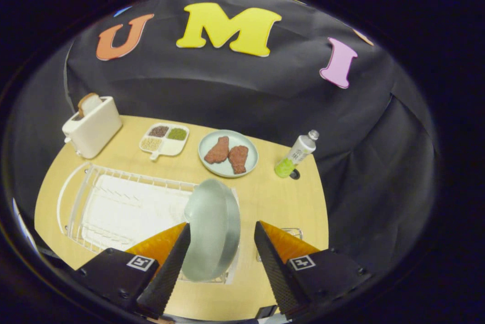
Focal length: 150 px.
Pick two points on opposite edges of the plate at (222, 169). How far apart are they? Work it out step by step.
Actual size ≈ 20.3 cm
Edges: (198, 146), (257, 161)
Size in the image = √((257 − 198)² + (161 − 146)²) = 61 px
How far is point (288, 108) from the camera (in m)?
0.526
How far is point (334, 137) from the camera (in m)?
0.595
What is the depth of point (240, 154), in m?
0.479
